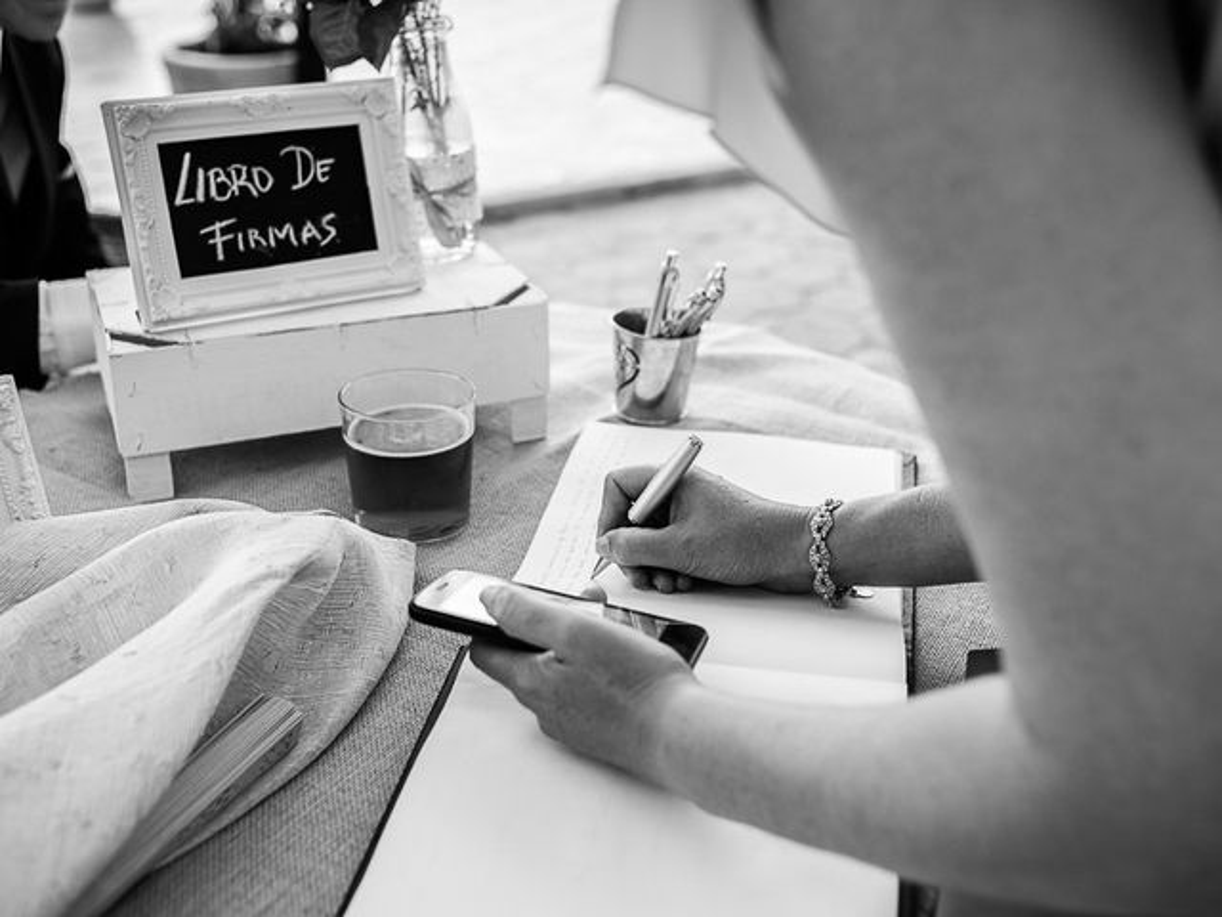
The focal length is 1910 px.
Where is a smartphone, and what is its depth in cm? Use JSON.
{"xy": [474, 619], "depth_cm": 85.9}
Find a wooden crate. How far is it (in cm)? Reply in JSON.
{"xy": [312, 363], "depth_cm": 106.9}
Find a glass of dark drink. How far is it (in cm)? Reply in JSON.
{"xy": [409, 451], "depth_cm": 100.6}
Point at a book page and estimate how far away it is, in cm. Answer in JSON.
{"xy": [722, 606], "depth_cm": 93.1}
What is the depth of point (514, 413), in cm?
114.1
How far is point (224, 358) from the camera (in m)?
1.05
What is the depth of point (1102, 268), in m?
0.62
